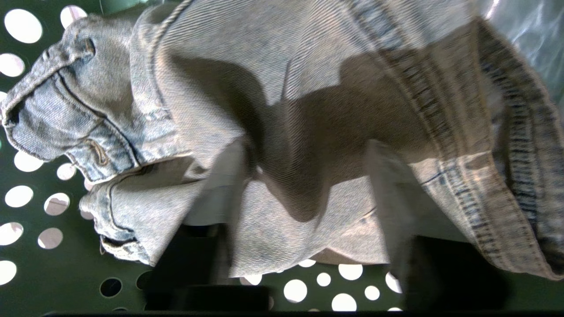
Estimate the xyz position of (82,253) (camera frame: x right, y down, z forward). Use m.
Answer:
(-0.140, 0.066, 0.197)

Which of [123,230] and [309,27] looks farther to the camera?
[123,230]

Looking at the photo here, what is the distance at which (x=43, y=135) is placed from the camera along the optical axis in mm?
162

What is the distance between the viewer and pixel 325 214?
0.145 meters

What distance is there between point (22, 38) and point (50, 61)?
0.049 metres

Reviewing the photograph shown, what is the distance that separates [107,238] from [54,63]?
0.109m

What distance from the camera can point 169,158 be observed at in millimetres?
164

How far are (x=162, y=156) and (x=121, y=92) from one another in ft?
0.138

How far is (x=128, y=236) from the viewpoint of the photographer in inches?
6.87

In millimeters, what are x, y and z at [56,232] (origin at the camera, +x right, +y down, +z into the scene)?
(-158, 51, 197)

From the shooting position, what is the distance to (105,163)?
0.571ft

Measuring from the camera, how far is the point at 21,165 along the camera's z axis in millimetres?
185

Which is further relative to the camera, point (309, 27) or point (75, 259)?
point (75, 259)

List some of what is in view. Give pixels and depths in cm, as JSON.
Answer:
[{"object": "green perforated laundry basket", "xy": [40, 273], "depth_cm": 18.9}]

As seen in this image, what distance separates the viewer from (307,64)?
126 millimetres

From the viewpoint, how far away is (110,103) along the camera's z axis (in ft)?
0.531

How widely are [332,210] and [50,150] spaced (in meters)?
0.168
